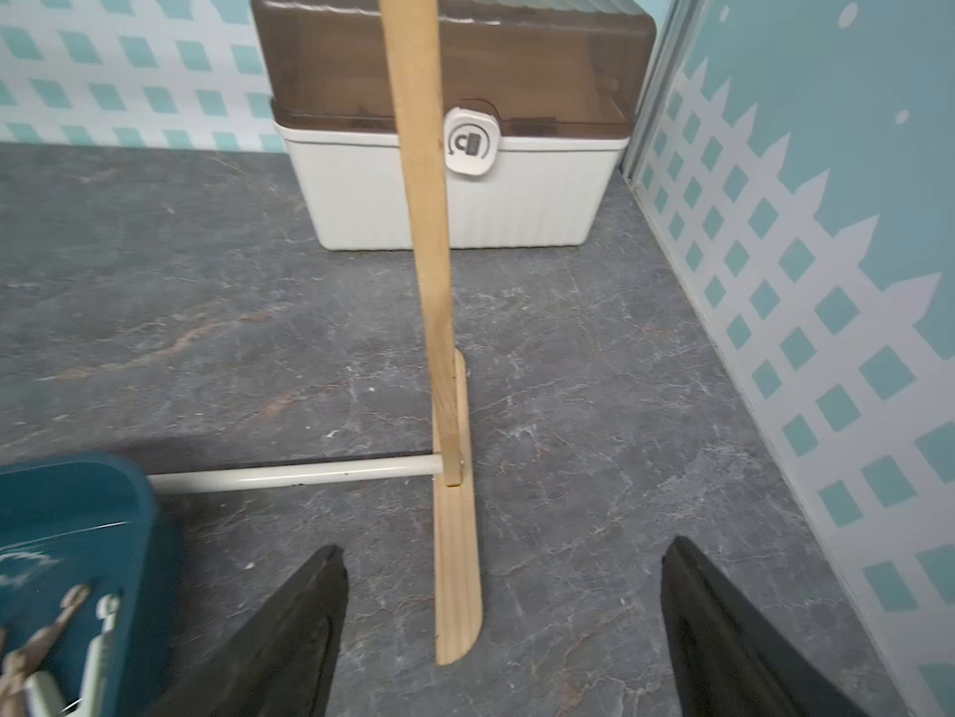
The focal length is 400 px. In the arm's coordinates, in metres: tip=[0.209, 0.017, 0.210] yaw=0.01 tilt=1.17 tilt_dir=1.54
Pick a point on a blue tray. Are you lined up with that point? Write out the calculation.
Blue tray: at (49, 526)
Spot straight below the gripper: (467, 663)
Offset right in the picture: about -0.275 m
Offset up in the picture: about 0.059 m
Picture right, in the arm's axes = (cos(yaw), sin(yaw)) = (cos(0.01), sin(0.01)) = (1.000, 0.010)
Picture up, in the arm's axes = (-sin(yaw), cos(yaw)) = (-0.010, 1.000)
Move = offset right * picture right + offset up * picture up = -0.275 * (1.000, 0.010) + 0.059 * (-0.010, 1.000) = (-0.276, 0.056) m
New position = tip + move = (0.209, 0.017) + (-0.276, 0.056) = (-0.067, 0.073) m
Distance to move = sqrt((-0.276)^2 + 0.056^2) = 0.282 m
Lined up (within 0.02 m)? 0.282 >= 0.02, so no
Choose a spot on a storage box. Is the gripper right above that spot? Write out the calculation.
Storage box: at (546, 68)
Spot straight below the gripper: (467, 663)
Offset right in the picture: about 0.036 m
Offset up in the picture: about 0.363 m
Picture right, in the arm's axes = (cos(yaw), sin(yaw)) = (cos(0.01), sin(0.01)) = (1.000, 0.010)
Picture up, in the arm's axes = (-sin(yaw), cos(yaw)) = (-0.010, 1.000)
Move = offset right * picture right + offset up * picture up = 0.036 * (1.000, 0.010) + 0.363 * (-0.010, 1.000) = (0.032, 0.363) m
New position = tip + move = (0.209, 0.017) + (0.032, 0.363) = (0.241, 0.380) m
Distance to move = sqrt(0.032^2 + 0.363^2) = 0.364 m
Lined up (within 0.02 m)? 0.364 >= 0.02, so no
